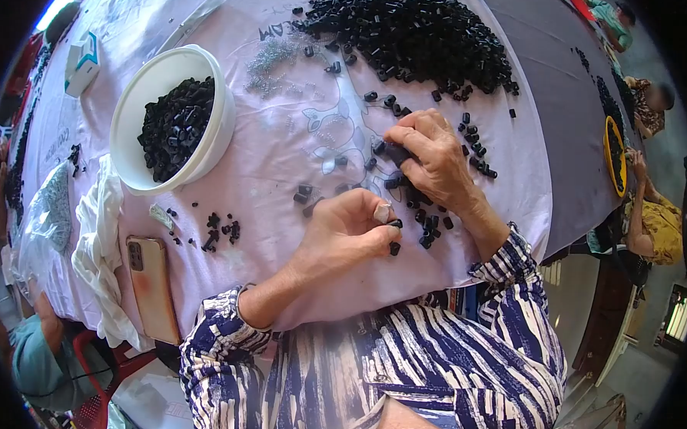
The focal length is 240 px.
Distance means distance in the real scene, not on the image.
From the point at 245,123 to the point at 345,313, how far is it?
10.31 inches

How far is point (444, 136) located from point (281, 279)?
21.7cm

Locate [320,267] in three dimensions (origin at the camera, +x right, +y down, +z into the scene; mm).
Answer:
(-21, 47, 208)

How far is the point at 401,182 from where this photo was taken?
0.27m

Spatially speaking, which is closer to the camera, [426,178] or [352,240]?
[352,240]

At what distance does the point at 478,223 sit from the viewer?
24.0cm

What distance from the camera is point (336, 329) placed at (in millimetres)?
291

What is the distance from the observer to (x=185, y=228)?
25.1 cm

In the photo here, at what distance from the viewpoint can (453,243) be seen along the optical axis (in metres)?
0.29

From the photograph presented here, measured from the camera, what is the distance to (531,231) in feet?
0.99

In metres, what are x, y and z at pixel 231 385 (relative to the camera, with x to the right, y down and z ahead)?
(-0.122, 0.186, 0.185)

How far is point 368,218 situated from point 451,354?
0.18 m

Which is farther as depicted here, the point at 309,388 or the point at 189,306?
the point at 189,306

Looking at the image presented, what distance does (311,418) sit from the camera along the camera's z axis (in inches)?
6.44

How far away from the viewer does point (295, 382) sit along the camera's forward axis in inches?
8.59

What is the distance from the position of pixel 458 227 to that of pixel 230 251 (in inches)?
11.51

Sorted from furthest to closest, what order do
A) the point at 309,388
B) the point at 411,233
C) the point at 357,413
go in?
the point at 411,233
the point at 309,388
the point at 357,413

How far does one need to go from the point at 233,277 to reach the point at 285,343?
0.13 meters

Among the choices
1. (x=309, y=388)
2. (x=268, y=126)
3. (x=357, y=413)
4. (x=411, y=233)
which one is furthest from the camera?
(x=411, y=233)

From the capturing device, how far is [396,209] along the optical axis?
0.27 m

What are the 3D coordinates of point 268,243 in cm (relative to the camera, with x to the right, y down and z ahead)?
(-8.6, 3.3, 26.3)

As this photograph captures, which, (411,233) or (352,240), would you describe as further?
(411,233)

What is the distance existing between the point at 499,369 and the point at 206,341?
0.32 metres
